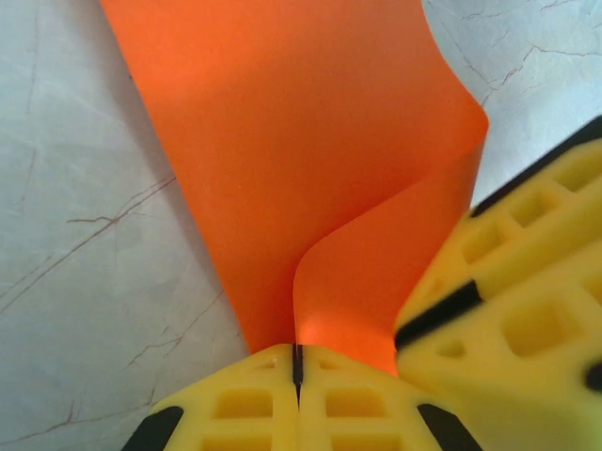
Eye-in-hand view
Q1. I want to know how far the spot at column 512, row 203 is from the camera.
A1. Approximately 8.1 cm.

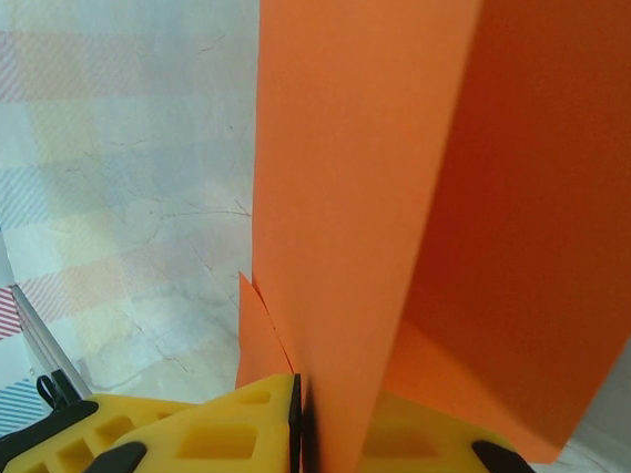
Q2. I want to know how far the spot at column 459, row 244 is from the camera.
A2. Approximately 8.6 cm.

